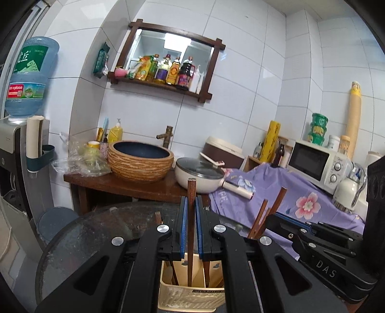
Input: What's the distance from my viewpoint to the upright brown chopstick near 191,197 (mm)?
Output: 120 millimeters
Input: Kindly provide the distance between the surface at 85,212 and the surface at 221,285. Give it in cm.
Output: 78.4 centimeters
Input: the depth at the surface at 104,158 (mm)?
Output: 716 millimeters
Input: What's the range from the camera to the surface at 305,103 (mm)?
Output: 888 millimeters
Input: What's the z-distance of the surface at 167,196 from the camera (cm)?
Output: 68.6 centimeters
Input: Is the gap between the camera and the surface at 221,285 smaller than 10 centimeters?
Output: no
